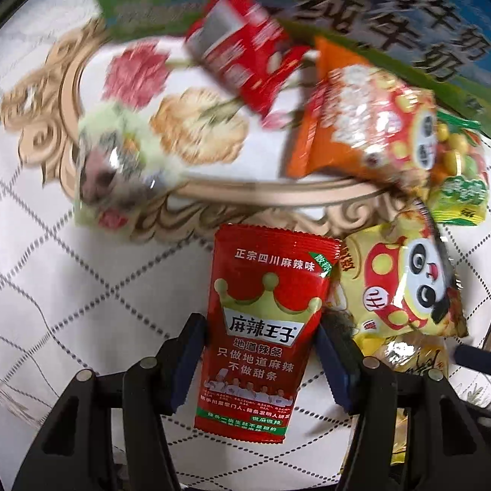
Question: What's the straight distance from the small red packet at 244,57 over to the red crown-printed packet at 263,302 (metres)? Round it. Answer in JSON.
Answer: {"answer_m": 0.12}

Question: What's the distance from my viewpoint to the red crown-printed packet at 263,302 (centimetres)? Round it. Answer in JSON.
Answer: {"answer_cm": 10}

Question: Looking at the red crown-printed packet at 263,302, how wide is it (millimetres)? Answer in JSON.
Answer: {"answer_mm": 50}

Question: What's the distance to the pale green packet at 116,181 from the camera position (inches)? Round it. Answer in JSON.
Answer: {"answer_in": 4}

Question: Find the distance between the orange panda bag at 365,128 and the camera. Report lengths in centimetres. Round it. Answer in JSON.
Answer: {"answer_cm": 9}

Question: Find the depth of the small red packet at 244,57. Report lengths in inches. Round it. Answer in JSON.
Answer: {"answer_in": 3}

